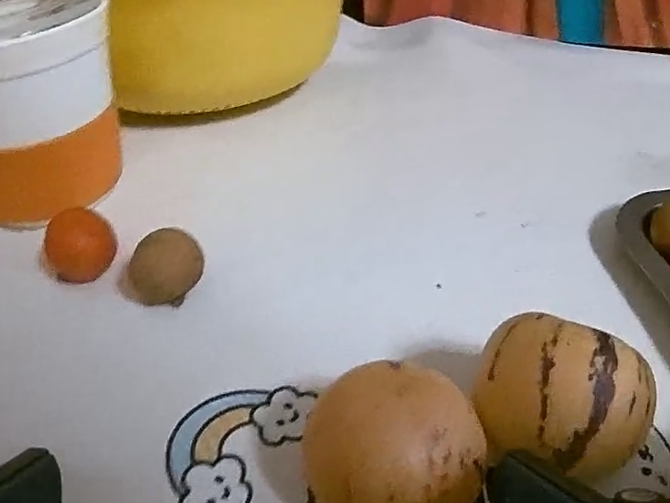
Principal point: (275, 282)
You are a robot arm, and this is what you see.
Q: Where would the orange-banded jar be in the camera's coordinate system (x right, y down, z forward)? Give x, y, z in centimeters.
A: (-10.4, -7.5, 26.3)
